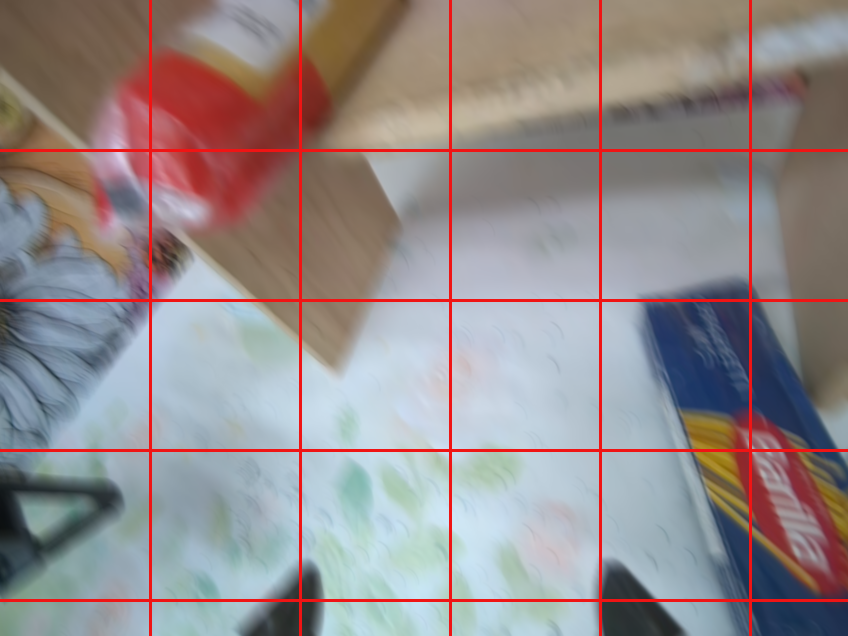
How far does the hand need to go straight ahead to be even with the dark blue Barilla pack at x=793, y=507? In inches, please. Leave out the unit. 3.1
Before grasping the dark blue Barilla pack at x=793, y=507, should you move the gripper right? Yes.
